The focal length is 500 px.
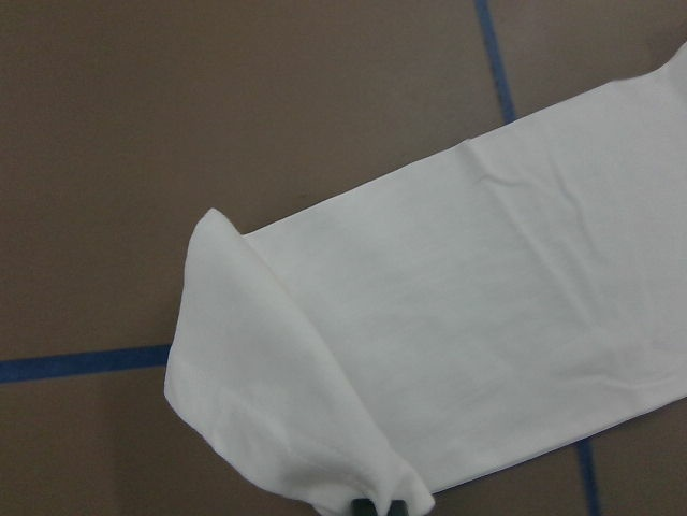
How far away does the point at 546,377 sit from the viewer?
0.943 feet

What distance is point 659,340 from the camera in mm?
306

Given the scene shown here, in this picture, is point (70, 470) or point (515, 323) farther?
point (515, 323)

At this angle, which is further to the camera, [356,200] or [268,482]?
[356,200]

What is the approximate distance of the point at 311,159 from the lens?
0.984 feet

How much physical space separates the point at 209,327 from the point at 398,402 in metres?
0.110

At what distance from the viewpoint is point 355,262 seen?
280mm

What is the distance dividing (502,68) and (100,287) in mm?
298

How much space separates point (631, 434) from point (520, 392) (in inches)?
3.20

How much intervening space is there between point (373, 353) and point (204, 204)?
0.122 meters

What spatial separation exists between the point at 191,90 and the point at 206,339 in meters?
0.160

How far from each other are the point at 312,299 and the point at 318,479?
4.24 inches

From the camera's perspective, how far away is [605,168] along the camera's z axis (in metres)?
0.331

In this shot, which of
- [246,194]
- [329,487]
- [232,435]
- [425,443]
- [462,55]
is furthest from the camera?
[462,55]

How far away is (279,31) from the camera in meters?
0.324

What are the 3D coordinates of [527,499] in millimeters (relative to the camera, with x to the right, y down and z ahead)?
(99, 129, 269)

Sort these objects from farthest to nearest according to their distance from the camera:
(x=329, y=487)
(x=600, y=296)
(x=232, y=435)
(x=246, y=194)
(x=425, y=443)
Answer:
(x=600, y=296) → (x=246, y=194) → (x=425, y=443) → (x=232, y=435) → (x=329, y=487)

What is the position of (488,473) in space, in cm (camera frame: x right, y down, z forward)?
(7.7, 11.3, 26.6)

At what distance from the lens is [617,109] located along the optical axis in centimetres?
34.4

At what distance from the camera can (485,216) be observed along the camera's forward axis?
0.308 m

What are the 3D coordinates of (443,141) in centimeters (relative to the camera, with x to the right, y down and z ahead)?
(6.5, -7.8, 32.6)

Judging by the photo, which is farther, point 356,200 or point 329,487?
point 356,200

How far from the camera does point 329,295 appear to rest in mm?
272
